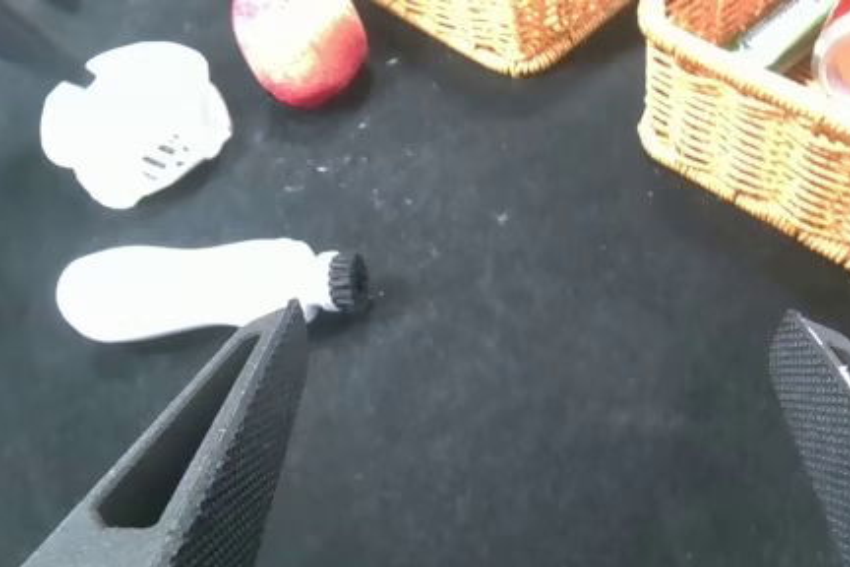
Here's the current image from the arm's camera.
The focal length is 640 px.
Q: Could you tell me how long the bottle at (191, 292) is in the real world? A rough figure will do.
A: Approx. 15 centimeters
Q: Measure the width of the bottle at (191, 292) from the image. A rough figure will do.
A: Approx. 4 centimeters
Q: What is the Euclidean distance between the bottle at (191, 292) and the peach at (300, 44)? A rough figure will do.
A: Approx. 15 centimeters
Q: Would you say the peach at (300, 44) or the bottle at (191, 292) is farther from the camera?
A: The peach
